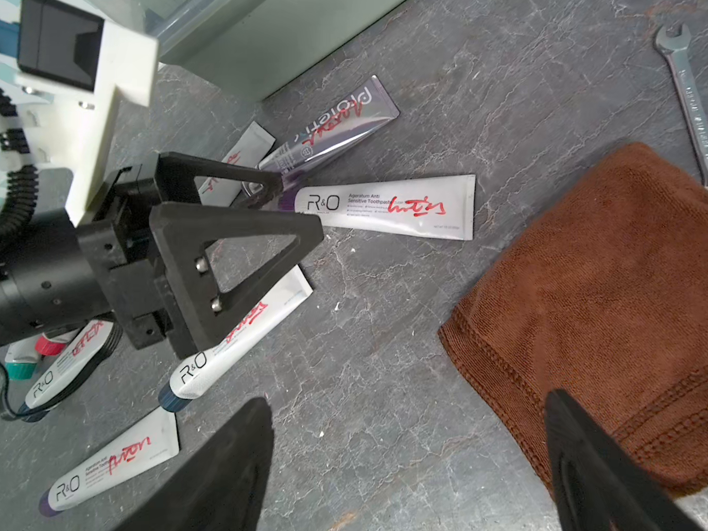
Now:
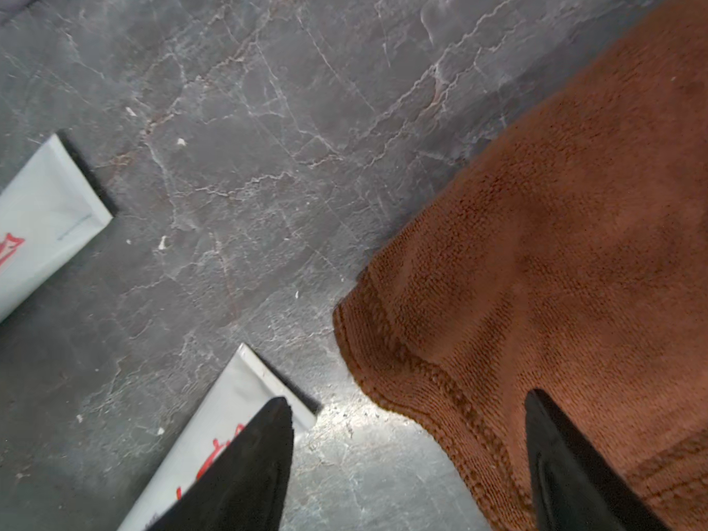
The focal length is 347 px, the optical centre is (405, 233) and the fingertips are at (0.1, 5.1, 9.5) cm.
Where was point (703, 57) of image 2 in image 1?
[607, 189]
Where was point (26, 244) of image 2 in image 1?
[268, 307]
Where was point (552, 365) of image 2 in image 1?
[565, 354]
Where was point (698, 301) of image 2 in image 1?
[637, 307]
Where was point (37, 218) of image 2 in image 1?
[276, 292]
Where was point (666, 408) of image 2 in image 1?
[638, 377]
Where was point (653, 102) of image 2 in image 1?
[587, 209]
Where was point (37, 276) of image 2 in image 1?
[264, 330]
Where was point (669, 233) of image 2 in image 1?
[615, 273]
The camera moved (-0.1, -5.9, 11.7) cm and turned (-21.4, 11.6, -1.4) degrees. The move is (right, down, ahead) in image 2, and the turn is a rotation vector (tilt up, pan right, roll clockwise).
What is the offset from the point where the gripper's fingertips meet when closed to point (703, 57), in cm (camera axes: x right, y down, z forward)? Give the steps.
In image 1: (607, 189)
Lens distortion: small
Without the rotation = (607, 189) rotated by (21.4, -11.6, 1.4) degrees = (541, 60)
Disparity in x = 541 − 703 = -162 px
Pixels from centre = 541 − 405 = 136 px
Depth = (focal length × move right − pixels from centre × move ahead) ÷ disparity = (347 × (-0.1) − 136 × 11.7) ÷ (-162) = (-34.7 − 1591.2) ÷ (-162) = -1625.9 ÷ (-162) = 10.0 cm
Right of the camera ≈ 8.6 cm
Down from the camera ≈ -4.7 cm
From the fingertips = (right, down, depth) − fingertips = (8.6, -4.7, 10.0) − (0.1, 5.1, 9.5) = (8.5, -9.8, 0.5) cm
Between the fingers? no
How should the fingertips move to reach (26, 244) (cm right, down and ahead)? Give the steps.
In image 1: (268, 307)
Lens distortion: small
Without the rotation = (268, 307) rotated by (21.4, -11.6, 1.4) degrees = (179, 172)
Disparity in x = 179 − 26 = 153 px
Pixels from centre = 179 − 405 = -226 px
Depth = (focal length × move right − pixels from centre × move ahead) ÷ disparity = (347 × (-0.1) − (-226) × 11.7) ÷ 153 = (-34.7 − (-2644.2)) ÷ 153 = 2609.5 ÷ 153 = 17.1 cm
Right of the camera = (x − centre x) × depth ÷ focal length = (26 − 405) × 17.1 ÷ 347 = -18.7 cm
Down from the camera = (y − centre y) × depth ÷ focal length = (244 − 233) × 17.1 ÷ 347 = 0.5 cm
From the fingertips = (right, down, depth) − fingertips = (-18.7, 0.5, 17.1) − (0.1, 5.1, 9.5) = (-18.8, -4.6, 7.6) cm
Between the fingers? no
